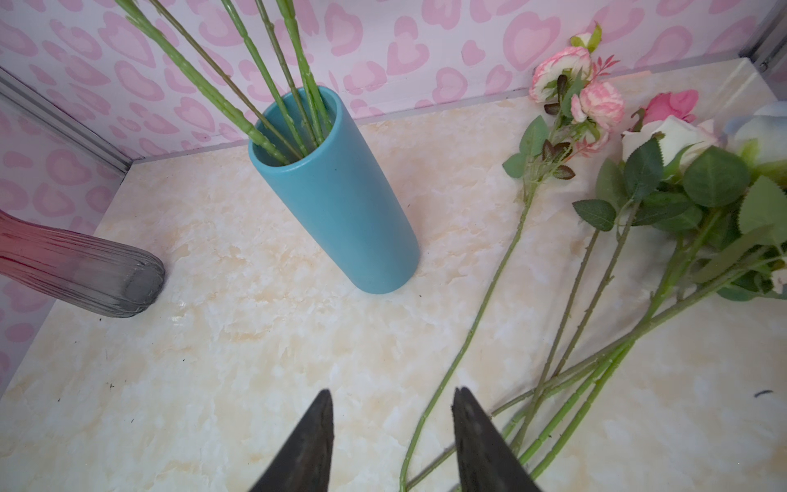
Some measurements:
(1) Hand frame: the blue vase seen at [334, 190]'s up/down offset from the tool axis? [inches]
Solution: up: 1.4 inches
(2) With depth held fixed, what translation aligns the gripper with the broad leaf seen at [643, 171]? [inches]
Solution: right: 10.1 inches, then up: 1.1 inches
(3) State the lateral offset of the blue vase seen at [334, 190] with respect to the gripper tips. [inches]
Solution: left: 1.4 inches
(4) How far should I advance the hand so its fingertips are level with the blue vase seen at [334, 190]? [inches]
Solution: 4.8 inches
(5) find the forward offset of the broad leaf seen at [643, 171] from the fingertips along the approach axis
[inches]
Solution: 8.5 inches
